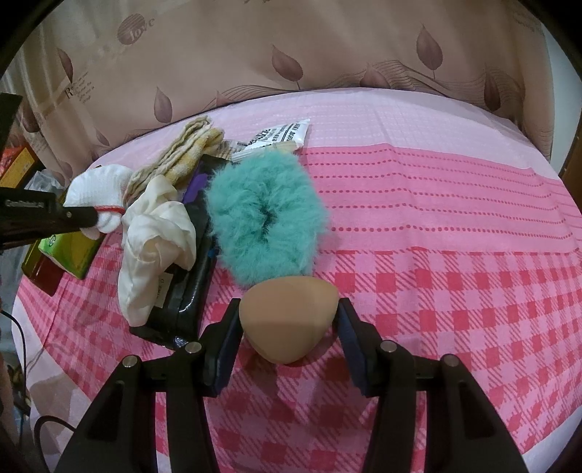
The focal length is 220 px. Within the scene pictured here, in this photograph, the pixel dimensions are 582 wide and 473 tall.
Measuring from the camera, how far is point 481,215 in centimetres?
13.8

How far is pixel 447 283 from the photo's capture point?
11.6 cm

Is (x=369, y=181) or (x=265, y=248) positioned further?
(x=369, y=181)

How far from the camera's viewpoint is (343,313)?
99mm

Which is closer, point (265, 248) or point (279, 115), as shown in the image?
point (265, 248)

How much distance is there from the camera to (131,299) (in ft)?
0.318

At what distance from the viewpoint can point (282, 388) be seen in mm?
102

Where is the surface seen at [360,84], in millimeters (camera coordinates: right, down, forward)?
(124, -286, 308)

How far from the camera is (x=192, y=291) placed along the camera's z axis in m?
0.132

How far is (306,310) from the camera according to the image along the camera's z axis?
0.097 metres

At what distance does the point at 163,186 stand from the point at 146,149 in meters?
0.343

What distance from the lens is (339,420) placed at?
8.7 cm

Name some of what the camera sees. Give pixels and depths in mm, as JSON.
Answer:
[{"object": "cream cloth", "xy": [156, 243], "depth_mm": 101}, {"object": "white printed packet", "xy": [280, 136], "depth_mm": 213}, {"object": "tan teardrop sponge", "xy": [287, 320], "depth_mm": 95}, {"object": "black pouch", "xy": [185, 291], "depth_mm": 130}, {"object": "teal fluffy scrunchie", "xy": [265, 221], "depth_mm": 130}]

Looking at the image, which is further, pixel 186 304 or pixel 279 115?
pixel 279 115

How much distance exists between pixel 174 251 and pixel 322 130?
0.219m

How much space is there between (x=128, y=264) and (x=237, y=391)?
9.2 cm

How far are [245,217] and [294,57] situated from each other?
338mm

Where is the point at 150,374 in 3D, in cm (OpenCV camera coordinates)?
(-5.2, 4.8, 6.1)
